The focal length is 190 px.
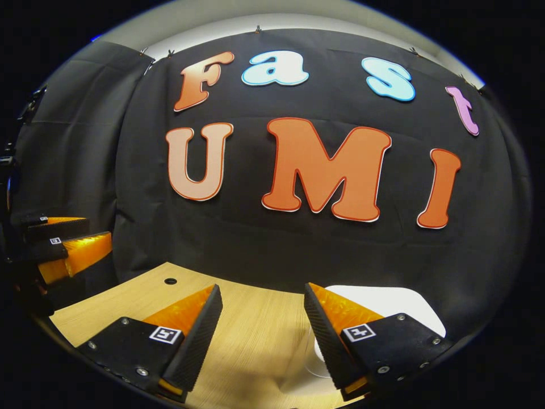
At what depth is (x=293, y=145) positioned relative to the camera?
507mm

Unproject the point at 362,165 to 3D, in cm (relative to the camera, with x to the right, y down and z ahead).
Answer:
(26.0, -12.9, 46.8)

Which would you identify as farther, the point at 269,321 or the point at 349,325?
the point at 269,321

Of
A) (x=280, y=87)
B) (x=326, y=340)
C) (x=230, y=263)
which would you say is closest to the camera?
(x=326, y=340)

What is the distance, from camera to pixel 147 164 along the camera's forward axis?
0.622 m

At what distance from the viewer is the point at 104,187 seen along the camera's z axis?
21.47 inches

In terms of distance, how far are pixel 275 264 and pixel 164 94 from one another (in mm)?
964

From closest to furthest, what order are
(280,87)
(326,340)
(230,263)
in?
1. (326,340)
2. (280,87)
3. (230,263)

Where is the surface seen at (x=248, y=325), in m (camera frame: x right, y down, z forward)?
(-0.067, 0.429, 0.446)

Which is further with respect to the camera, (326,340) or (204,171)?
(204,171)

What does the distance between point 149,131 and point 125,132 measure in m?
0.122

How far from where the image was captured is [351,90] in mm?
417

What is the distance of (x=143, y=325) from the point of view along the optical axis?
5.7 cm

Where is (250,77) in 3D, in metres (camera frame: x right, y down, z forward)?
(-0.064, -0.500, 0.481)

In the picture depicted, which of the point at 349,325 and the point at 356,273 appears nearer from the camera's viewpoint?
the point at 349,325

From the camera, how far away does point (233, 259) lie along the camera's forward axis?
0.669 meters

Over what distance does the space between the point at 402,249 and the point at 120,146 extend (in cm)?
120.6

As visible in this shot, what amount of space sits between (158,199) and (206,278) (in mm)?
445

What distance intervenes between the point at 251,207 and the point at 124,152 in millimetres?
625

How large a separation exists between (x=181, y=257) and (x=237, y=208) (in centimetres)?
42.0

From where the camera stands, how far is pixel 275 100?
0.485m

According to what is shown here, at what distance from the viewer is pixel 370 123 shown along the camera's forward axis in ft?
1.410

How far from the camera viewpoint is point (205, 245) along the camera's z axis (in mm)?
688
